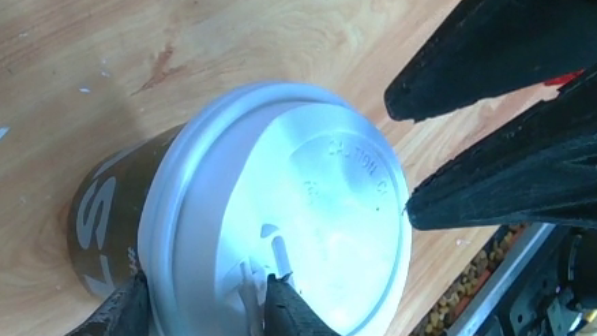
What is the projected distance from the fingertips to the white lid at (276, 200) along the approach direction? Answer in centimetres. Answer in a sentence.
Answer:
Counting only the direction the gripper points, the white lid at (276, 200) is ahead of the jaw tips by 1.2 cm.
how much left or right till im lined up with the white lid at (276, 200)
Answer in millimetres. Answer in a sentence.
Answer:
The lateral move that lines the hand up with the white lid at (276, 200) is 17 mm right.
